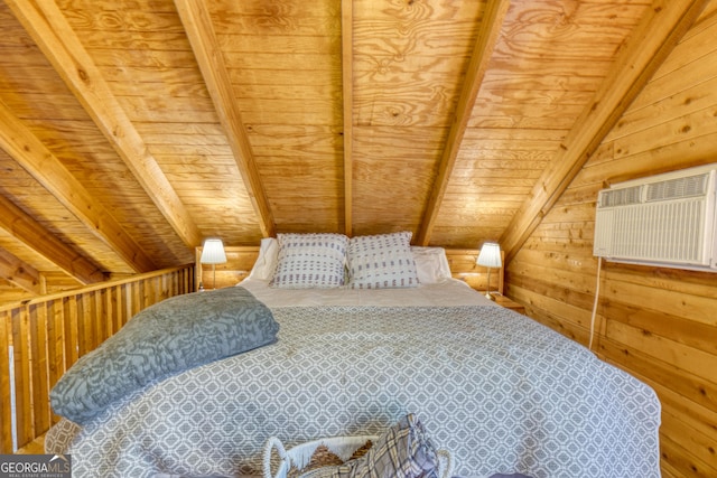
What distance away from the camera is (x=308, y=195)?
2.64 m

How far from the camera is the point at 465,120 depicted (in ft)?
6.32

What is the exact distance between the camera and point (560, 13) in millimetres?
1607

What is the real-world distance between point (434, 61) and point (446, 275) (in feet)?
5.05

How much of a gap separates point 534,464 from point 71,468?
1324 millimetres

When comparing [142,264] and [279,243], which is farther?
[142,264]

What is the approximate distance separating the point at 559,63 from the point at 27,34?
275cm

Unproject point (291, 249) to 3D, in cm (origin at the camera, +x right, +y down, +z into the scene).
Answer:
(-49, 7, 237)

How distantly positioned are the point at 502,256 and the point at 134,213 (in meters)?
3.17

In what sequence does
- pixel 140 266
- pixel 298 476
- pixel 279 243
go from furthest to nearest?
pixel 140 266 > pixel 279 243 > pixel 298 476

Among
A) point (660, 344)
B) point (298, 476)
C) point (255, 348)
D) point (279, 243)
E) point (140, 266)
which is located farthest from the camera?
point (140, 266)

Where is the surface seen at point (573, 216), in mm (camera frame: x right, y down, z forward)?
(1522, -159, 2291)

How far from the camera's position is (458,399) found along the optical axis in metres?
0.99

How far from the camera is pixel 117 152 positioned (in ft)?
6.66

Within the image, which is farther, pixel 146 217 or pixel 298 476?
pixel 146 217

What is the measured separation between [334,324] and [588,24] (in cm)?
196

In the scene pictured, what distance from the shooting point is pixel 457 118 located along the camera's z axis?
198 centimetres

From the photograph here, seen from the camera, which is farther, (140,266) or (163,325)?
(140,266)

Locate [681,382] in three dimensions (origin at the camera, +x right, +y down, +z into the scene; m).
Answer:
(1.51, 0.67, 1.51)

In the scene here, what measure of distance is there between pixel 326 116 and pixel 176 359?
5.34ft

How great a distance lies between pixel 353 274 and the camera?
2291 millimetres

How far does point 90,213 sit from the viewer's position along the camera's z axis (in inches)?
94.8

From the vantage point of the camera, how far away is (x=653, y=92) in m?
1.69
